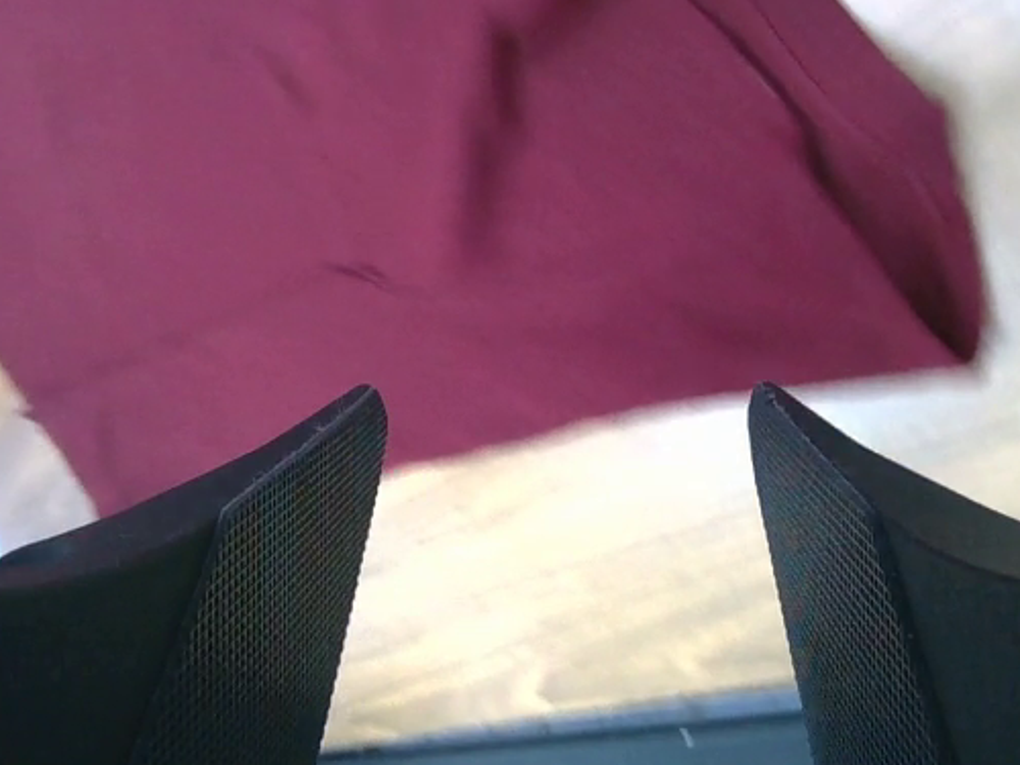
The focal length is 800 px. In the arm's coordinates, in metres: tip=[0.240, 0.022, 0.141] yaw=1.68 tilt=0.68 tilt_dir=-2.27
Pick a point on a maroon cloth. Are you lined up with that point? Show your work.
Maroon cloth: at (470, 107)
Where the gripper would land if it went straight down: (771, 219)
Offset right in the picture ≈ -0.115 m
Offset up in the picture ≈ 0.026 m
Picture right, in the arm's axes = (cos(yaw), sin(yaw)) = (cos(1.68), sin(1.68)) = (-0.109, 0.994)
Picture up, in the arm's axes = (-sin(yaw), cos(yaw)) = (-0.994, -0.109)
Move = offset right * picture right + offset up * picture up = -0.115 * (-0.109, 0.994) + 0.026 * (-0.994, -0.109) = (-0.013, -0.117) m
Goal = tip + move = (0.240, 0.022) + (-0.013, -0.117) = (0.227, -0.095) m
Length of the move = sqrt((-0.013)^2 + (-0.117)^2) = 0.118 m
Lined up (within 0.02 m)? 0.118 >= 0.02, so no
